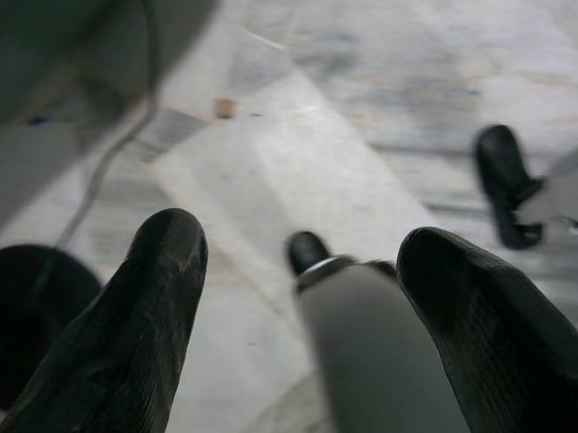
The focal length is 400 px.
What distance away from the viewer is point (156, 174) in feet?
2.085

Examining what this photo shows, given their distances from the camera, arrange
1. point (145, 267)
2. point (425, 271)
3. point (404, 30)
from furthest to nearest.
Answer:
point (404, 30) > point (425, 271) > point (145, 267)

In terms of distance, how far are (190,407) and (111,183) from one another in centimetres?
39.7

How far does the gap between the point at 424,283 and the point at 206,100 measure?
0.591 meters

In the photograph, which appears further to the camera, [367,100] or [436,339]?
[367,100]

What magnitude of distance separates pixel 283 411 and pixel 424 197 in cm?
42.5

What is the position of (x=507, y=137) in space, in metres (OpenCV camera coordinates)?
(0.325, -0.118, 0.594)

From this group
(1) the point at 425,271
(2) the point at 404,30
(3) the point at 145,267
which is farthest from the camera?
(2) the point at 404,30

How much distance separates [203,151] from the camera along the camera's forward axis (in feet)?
2.073

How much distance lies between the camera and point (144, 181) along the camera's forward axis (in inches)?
25.07

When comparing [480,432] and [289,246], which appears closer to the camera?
[480,432]

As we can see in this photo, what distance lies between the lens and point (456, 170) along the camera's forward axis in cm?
63.4

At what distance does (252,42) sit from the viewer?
0.620 m

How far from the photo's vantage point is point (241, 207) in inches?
25.11

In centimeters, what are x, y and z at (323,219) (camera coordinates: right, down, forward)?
(5.5, 0.6, 63.9)

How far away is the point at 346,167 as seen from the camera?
0.634 meters

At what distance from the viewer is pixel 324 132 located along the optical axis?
630mm

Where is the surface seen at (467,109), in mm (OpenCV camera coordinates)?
(282, -168, 628)

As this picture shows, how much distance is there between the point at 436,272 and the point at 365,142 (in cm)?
56.5

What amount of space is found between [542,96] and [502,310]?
695mm

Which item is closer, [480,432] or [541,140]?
[480,432]

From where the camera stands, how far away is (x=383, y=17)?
2.025 ft

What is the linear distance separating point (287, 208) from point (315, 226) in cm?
5.4
